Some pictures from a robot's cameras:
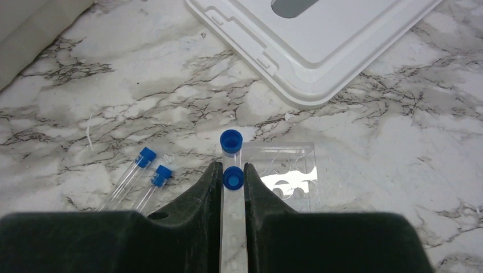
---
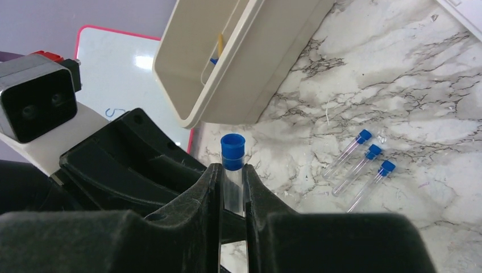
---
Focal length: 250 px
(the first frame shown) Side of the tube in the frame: left.
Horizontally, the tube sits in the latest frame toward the right.
